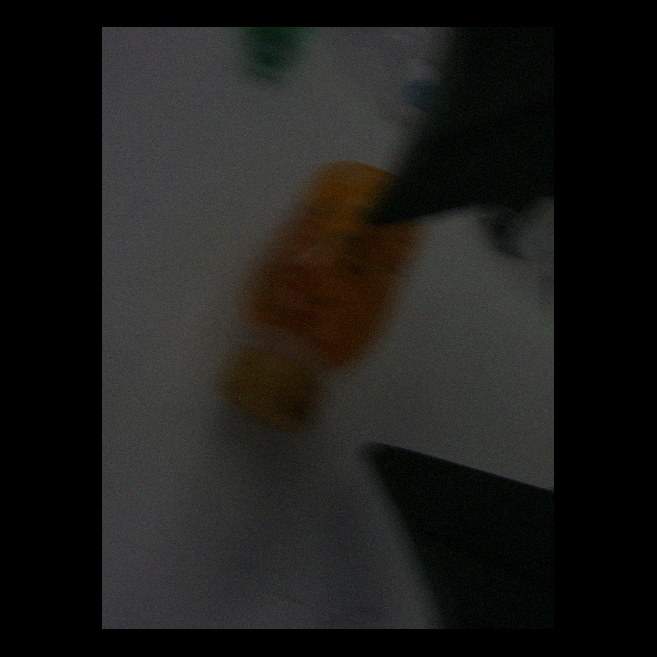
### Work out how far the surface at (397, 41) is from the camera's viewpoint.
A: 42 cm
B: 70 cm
A: 42 cm

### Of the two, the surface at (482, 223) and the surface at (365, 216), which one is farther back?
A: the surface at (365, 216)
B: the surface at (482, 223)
B: the surface at (482, 223)

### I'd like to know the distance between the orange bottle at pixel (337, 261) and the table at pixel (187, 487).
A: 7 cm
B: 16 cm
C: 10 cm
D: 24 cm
C: 10 cm

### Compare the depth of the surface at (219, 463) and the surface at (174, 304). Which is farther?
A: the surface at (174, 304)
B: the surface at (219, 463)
A: the surface at (174, 304)

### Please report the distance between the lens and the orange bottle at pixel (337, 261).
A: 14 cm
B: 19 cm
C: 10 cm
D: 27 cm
A: 14 cm

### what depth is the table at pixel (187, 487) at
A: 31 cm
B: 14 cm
B: 14 cm

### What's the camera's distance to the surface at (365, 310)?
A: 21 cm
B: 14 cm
B: 14 cm

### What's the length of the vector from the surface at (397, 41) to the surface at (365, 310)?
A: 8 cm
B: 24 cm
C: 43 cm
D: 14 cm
C: 43 cm

